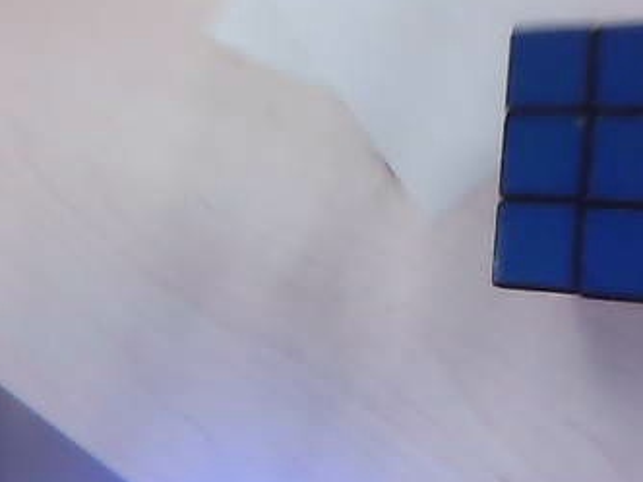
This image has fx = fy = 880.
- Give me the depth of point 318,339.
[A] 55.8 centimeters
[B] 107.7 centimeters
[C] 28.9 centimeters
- [C]
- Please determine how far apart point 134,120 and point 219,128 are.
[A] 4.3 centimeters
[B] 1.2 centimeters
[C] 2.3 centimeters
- [A]
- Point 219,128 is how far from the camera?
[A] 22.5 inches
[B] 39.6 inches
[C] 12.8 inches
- [C]
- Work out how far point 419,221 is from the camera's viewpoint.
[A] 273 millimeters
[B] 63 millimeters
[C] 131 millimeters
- [A]
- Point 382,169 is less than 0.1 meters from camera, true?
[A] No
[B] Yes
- [A]
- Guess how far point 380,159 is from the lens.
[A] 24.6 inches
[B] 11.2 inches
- [B]
